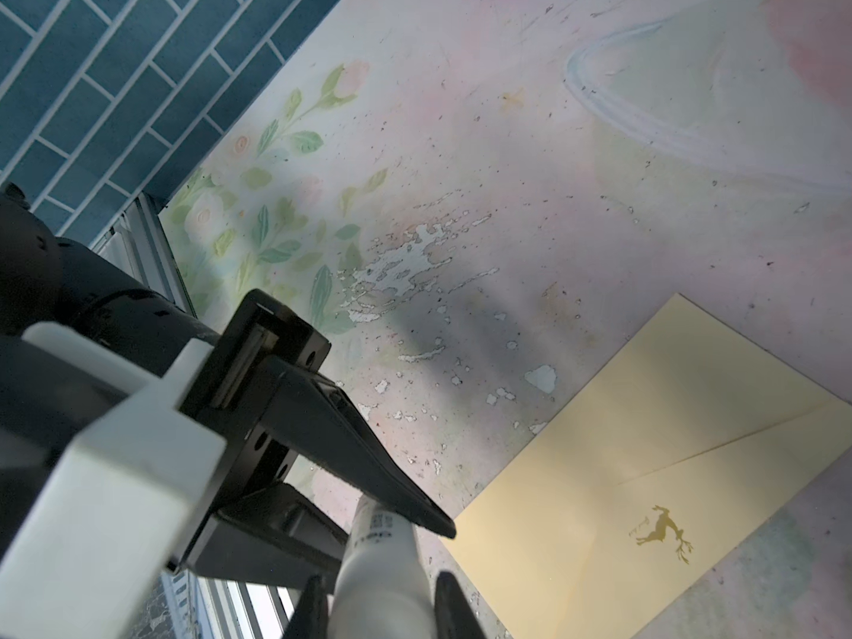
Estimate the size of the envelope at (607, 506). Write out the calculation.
Real size ~ 22.3 cm
Opposite edges: (492, 608), (776, 359)
Size in the image = sqrt((776 - 492)**2 + (608 - 359)**2) = 378 px
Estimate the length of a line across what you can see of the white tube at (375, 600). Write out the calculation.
Real size ~ 2.1 cm
Opposite edges: (334, 600), (431, 600)
Size in the image = 431 - 334 = 97 px
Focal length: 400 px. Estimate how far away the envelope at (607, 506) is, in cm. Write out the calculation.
Depth = focal length * real size / size in the image = 400 * 22.3 / 378 = 23.6 cm
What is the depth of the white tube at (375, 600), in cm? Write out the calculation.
Depth = focal length * real size / size in the image = 400 * 2.1 / 97 = 8.7 cm
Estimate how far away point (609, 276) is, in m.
0.28
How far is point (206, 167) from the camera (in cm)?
53.0
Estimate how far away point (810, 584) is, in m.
0.21
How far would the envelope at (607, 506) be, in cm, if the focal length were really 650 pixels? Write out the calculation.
Depth = focal length * real size / size in the image = 650 * 22.3 / 378 = 38.3 cm
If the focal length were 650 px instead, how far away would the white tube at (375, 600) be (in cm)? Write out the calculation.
Depth = focal length * real size / size in the image = 650 * 2.1 / 97 = 14.1 cm
